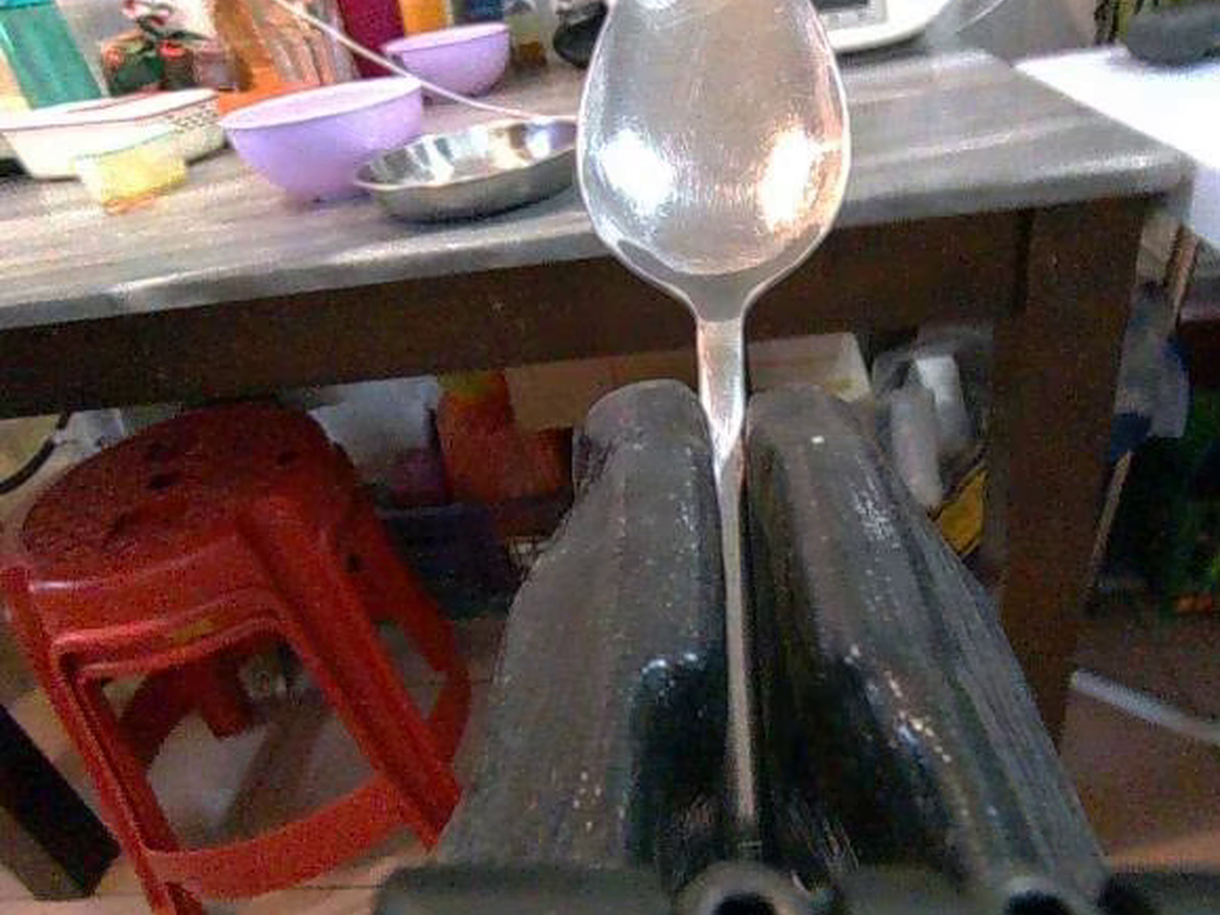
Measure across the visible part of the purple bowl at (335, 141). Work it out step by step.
Physical size ≈ 12.1 cm
Edges: (242, 158), (420, 126)
Apparent size = √((420 − 242)² + (158 − 126)²) = 181 px
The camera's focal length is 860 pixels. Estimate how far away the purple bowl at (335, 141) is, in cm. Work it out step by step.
Depth = focal length × physical size / apparent size = 860 × 12.1 / 181 = 57.5 cm
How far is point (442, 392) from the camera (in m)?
1.184
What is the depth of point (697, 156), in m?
0.117
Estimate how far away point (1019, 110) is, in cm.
55.7
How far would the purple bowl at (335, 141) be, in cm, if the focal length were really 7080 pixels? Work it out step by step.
Depth = focal length × physical size / apparent size = 7080 × 12.1 / 181 = 473.3 cm
